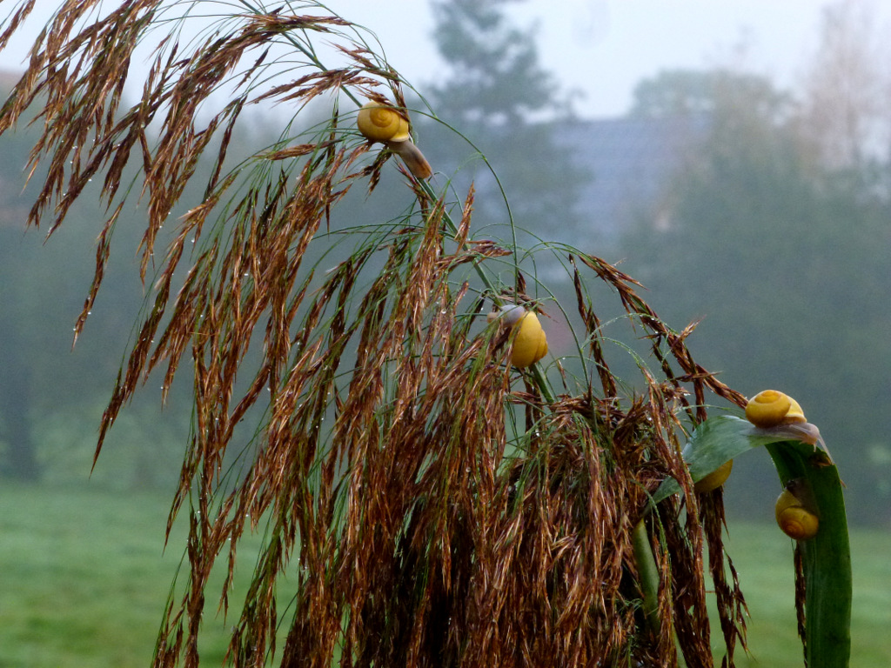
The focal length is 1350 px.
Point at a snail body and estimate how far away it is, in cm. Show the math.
Location: (782, 417)
Edges: (749, 399), (827, 450)
Size in the image = sqrt((827 - 749)**2 + (450 - 399)**2) = 93 px
Physical size ~ 3.4 cm
Depth = focal length * physical size / size in the image = 1350 * 3.4 / 93 = 49.4 cm
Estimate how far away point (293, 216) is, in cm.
48.5
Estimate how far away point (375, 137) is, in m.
0.51
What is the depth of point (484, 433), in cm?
45.6
